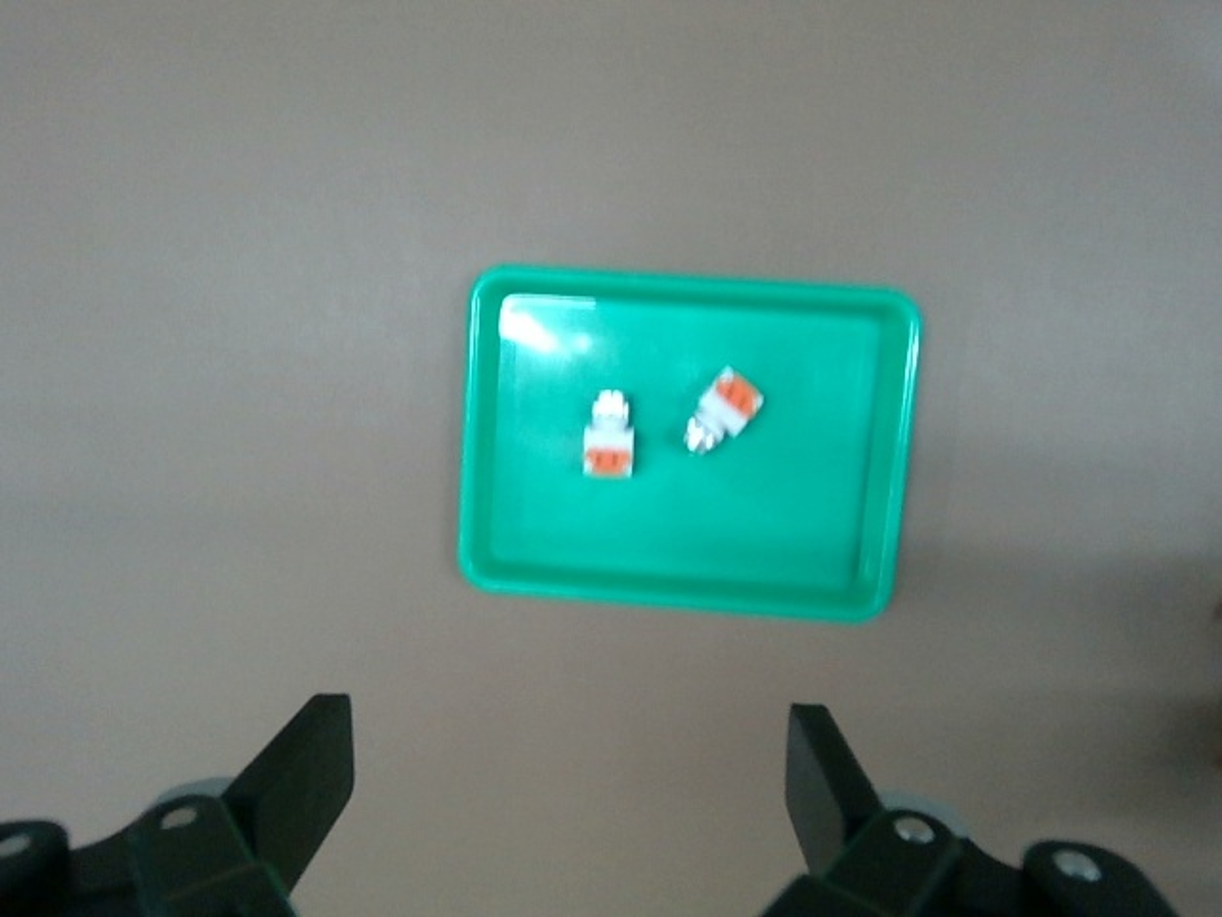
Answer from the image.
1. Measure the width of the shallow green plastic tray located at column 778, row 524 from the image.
13.2 inches
